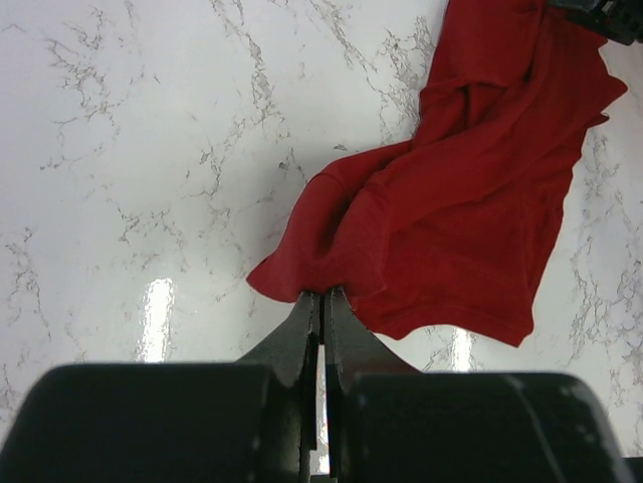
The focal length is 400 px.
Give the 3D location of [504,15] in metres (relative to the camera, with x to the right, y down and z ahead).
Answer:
(0.201, -0.258, 0.441)

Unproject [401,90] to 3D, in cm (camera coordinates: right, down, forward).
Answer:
(8.0, -16.6, 42.5)

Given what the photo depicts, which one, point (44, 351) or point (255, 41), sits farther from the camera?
point (255, 41)

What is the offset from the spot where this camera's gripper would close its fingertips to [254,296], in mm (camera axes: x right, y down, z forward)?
(-64, 29, 206)

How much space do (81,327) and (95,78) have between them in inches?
8.38

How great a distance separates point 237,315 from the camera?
0.349m

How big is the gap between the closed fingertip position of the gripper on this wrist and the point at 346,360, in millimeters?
72

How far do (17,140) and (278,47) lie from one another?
244 millimetres

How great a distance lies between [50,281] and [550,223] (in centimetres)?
49.4

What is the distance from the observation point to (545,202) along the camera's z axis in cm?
44.4

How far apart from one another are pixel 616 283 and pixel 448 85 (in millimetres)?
321

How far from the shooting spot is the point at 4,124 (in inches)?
12.46

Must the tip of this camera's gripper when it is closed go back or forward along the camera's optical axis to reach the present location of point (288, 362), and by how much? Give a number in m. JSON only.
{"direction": "back", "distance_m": 0.073}

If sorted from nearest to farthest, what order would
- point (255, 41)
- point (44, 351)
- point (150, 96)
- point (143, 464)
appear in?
point (143, 464) < point (44, 351) < point (150, 96) < point (255, 41)

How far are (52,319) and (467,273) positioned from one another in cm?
37.3

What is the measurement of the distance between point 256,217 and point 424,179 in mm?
160

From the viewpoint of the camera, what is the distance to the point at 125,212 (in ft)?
1.094

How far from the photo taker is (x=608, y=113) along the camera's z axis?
1.667ft

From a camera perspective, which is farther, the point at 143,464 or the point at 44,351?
the point at 44,351

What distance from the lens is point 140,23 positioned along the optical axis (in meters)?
0.356

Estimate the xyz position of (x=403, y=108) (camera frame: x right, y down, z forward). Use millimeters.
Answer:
(82, -145, 423)

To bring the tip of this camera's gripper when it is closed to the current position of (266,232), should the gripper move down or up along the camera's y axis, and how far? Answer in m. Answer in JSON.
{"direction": "up", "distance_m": 0.028}

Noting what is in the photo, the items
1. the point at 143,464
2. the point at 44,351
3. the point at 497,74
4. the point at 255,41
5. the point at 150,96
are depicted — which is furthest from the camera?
the point at 497,74

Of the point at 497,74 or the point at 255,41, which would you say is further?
the point at 497,74

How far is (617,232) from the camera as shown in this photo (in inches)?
19.15

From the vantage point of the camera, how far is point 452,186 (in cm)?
38.8

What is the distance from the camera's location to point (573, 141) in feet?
1.520
